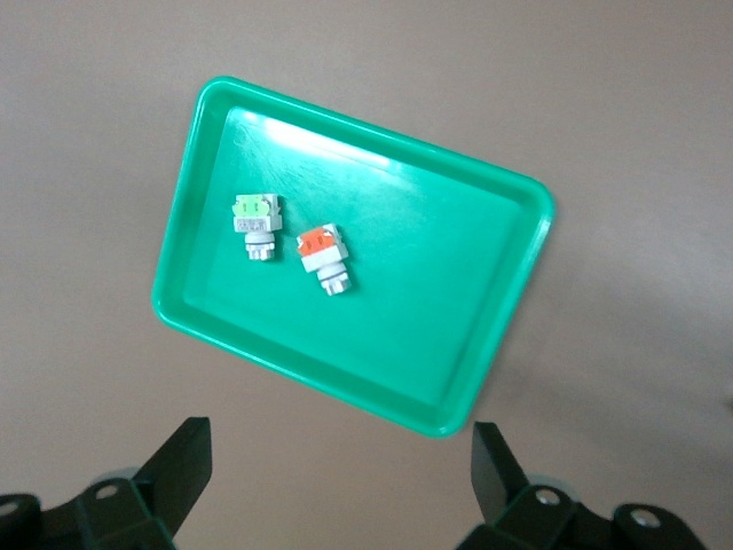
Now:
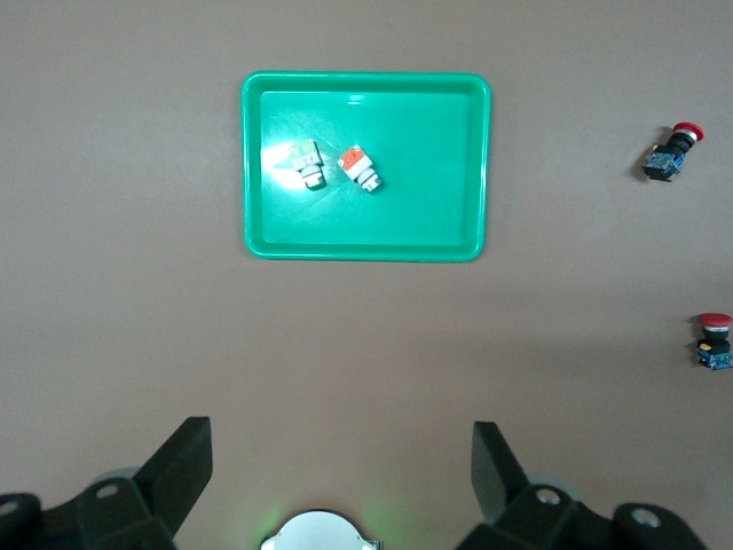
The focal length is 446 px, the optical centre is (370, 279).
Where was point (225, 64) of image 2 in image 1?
[195, 51]
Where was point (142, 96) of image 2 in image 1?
[82, 61]
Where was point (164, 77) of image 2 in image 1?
[114, 44]
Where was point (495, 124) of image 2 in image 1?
[546, 260]
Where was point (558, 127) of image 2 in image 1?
[642, 298]
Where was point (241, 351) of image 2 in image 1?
[120, 419]
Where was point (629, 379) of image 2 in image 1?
out of view
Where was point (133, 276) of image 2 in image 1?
[20, 283]
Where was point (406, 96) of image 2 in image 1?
[427, 176]
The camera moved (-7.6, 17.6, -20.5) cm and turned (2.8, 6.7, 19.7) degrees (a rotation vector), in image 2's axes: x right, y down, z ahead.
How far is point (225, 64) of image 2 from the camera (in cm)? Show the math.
Match in image 1: (195, 51)
Lens distortion: small
Without the rotation = (195, 51) rotated by (-2.8, -6.7, -19.7) degrees = (69, 148)
Disparity in x = 69 - 225 = -156 px
Pixels from centre = 69 - 370 = -301 px
Depth = (focal length × move right - pixels from centre × move ahead) / disparity = (446 × (-7.6) - (-301) × (-20.5)) / (-156) = (-3389.6 - 6170.5) / (-156) = -9560.1 / (-156) = 61.3 cm
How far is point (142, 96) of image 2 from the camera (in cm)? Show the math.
Match in image 1: (82, 61)
Lens distortion: small
Without the rotation = (82, 61) rotated by (-2.8, -6.7, -19.7) degrees = (-51, 194)
Disparity in x = -51 - 142 = -193 px
Pixels from centre = -51 - 370 = -421 px
Depth = (focal length × move right - pixels from centre × move ahead) / disparity = (446 × (-7.6) - (-421) × (-20.5)) / (-193) = (-3389.6 - 8630.5) / (-193) = -12020.1 / (-193) = 62.3 cm
